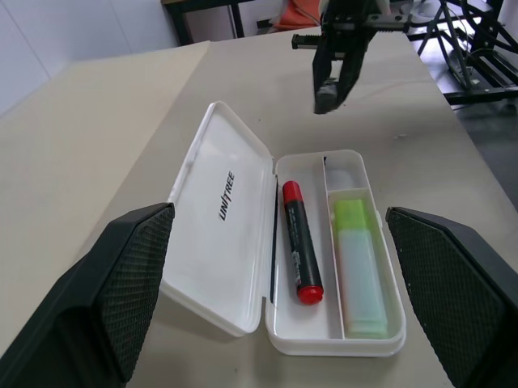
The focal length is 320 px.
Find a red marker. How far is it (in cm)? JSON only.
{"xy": [301, 250], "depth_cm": 23.7}
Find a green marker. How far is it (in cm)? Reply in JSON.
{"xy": [357, 267], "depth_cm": 23.3}
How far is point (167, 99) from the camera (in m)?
0.533
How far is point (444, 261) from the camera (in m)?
0.072
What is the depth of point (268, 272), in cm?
24.0
